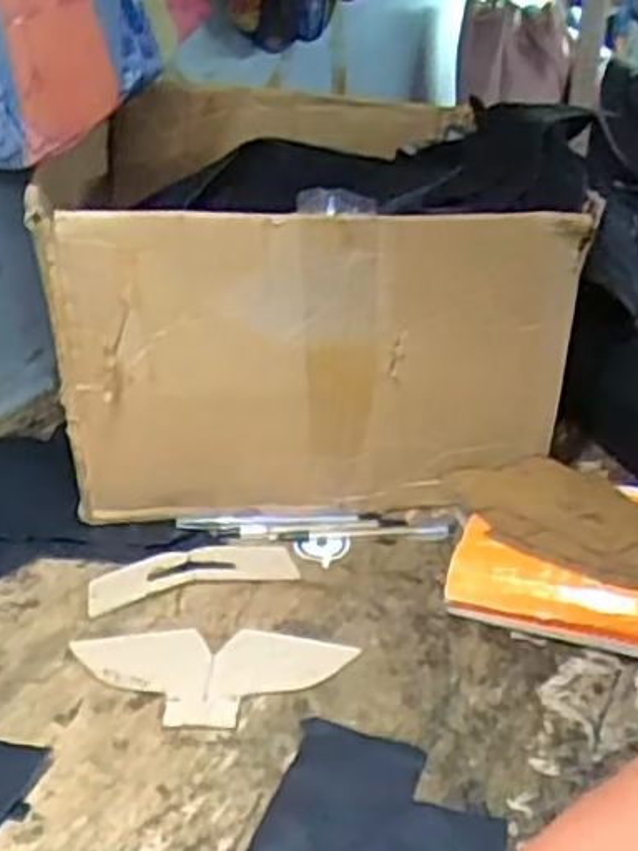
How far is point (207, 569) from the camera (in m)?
0.648
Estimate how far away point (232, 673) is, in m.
0.562
